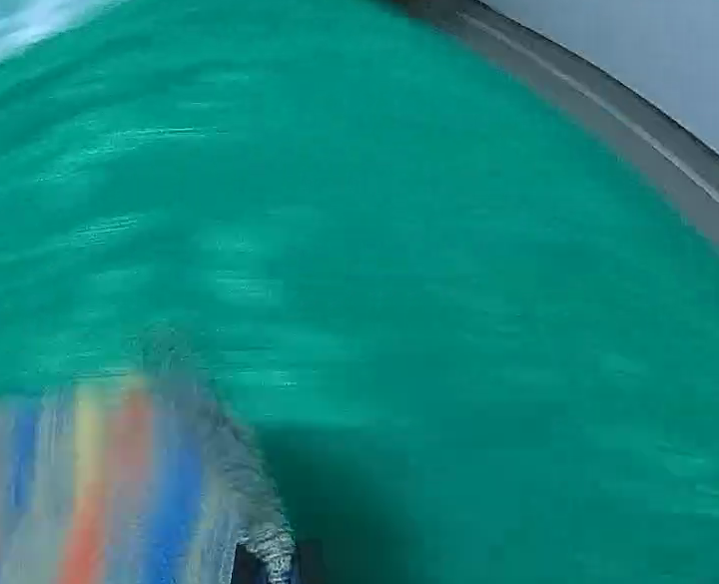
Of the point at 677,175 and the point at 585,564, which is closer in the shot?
the point at 585,564

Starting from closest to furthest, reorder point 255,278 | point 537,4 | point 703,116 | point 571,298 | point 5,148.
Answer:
point 571,298
point 255,278
point 5,148
point 703,116
point 537,4

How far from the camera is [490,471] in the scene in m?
0.182

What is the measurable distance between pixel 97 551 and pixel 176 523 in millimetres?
26

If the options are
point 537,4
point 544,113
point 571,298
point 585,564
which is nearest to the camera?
point 585,564

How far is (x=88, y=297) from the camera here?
278 millimetres

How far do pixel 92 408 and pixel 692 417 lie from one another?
19.9 cm

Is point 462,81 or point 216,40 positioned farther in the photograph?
point 216,40

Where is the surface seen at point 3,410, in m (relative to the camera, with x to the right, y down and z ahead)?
(-0.132, 0.041, 0.198)

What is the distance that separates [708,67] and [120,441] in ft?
3.666

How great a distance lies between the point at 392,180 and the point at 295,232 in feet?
0.170

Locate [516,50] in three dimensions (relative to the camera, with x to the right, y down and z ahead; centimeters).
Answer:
(39.2, -59.6, 139.4)

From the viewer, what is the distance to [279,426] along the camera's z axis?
20.8 cm

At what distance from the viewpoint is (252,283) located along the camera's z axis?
25.8cm

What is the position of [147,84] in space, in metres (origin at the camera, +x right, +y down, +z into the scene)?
(-0.161, -0.171, 0.452)

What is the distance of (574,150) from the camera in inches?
10.77

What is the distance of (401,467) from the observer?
0.621 ft

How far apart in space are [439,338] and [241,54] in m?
0.324

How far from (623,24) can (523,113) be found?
1011mm

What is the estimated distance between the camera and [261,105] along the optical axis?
1.214 feet

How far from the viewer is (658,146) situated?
1073 millimetres

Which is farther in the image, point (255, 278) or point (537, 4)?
point (537, 4)

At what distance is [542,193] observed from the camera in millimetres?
256
